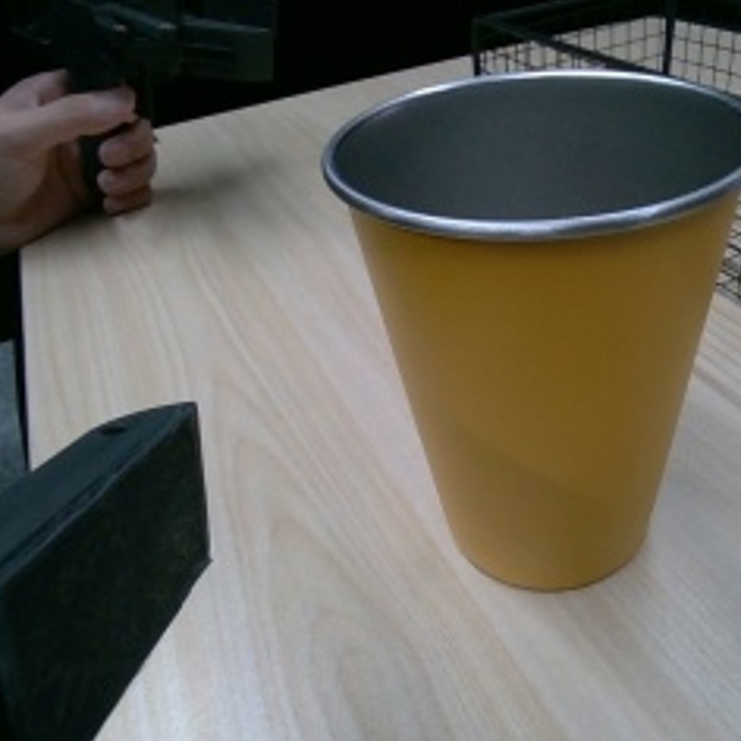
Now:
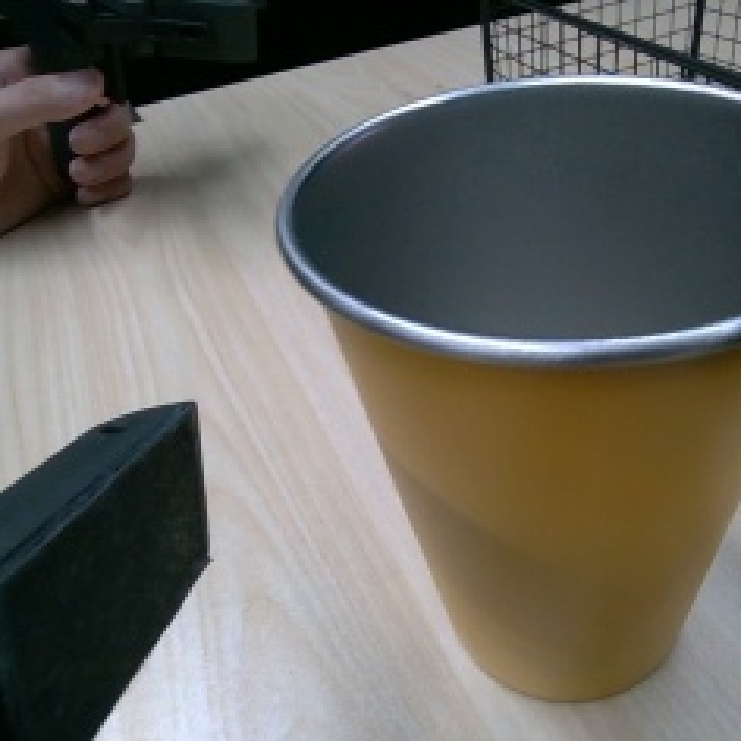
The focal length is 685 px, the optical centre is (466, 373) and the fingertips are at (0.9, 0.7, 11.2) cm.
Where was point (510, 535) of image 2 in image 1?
[500, 418]
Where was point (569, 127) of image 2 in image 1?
[546, 109]
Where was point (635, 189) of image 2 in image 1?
[601, 159]
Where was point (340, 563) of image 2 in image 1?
[353, 492]
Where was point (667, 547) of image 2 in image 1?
[627, 421]
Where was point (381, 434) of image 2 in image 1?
[397, 331]
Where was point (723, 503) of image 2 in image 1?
[675, 372]
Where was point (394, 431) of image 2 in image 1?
[408, 323]
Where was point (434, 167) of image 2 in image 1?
[440, 139]
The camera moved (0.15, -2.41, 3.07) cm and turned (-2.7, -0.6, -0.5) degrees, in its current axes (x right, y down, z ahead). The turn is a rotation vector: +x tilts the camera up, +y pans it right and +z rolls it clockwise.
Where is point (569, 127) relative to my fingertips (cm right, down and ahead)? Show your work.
Match in image 1: (546, 109)
Lens distortion: small
Without the rotation = (546, 109) rotated by (2.7, 0.6, 0.5) degrees = (557, 72)
Shift in y = 72 - 127 = -55 px
Pixels from centre = 72 - 373 = -301 px
Depth = (focal length * move down - pixels from centre * move ahead) / shift = (685 * (-2.41) - (-301) * 3.07) / (-55) = (-1650.85 - (-924.07)) / (-55) = -726.78 / (-55) = 13.2 cm
Right of the camera = (x - centre x) * depth / focal length = (569 - 466) * 13.2 / 685 = 2.0 cm
Down from the camera = (y - centre y) * depth / focal length = (127 - 373) * 13.2 / 685 = -4.7 cm
Offset = (right, down, depth) - fingertips = (2.0, -4.7, 13.2) - (0.9, 0.7, 11.2) = (1.1, -5.4, 2.0) cm
Between the fingers? no
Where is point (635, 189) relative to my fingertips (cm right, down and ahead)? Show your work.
Match in image 1: (601, 159)
Lens distortion: small
Without the rotation = (601, 159) rotated by (2.7, 0.6, 0.5) degrees = (613, 124)
Shift in y = 124 - 189 = -65 px
Pixels from centre = 124 - 373 = -249 px
Depth = (focal length * move down - pixels from centre * move ahead) / shift = (685 * (-2.41) - (-249) * 3.07) / (-65) = (-1650.85 - (-764.43)) / (-65) = -886.42 / (-65) = 13.6 cm
Right of the camera = (x - centre x) * depth / focal length = (635 - 466) * 13.6 / 685 = 3.4 cm
Down from the camera = (y - centre y) * depth / focal length = (189 - 373) * 13.6 / 685 = -3.7 cm
Offset = (right, down, depth) - fingertips = (3.4, -3.7, 13.6) - (0.9, 0.7, 11.2) = (2.5, -4.4, 2.4) cm
Between the fingers? no
